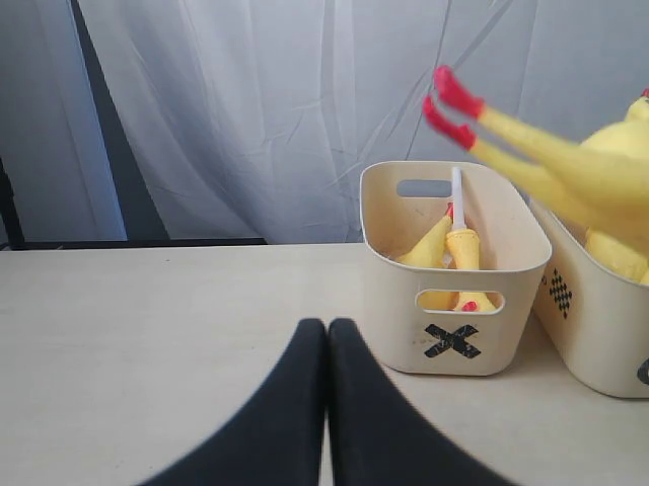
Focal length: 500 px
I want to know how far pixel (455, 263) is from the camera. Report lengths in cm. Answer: 58.9 cm
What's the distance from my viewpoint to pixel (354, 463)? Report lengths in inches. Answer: 2.5 in
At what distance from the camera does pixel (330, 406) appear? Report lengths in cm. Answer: 9.8 cm
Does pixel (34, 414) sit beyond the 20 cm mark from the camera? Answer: yes
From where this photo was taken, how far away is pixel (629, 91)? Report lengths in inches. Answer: 29.8 in
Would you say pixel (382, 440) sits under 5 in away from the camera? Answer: yes
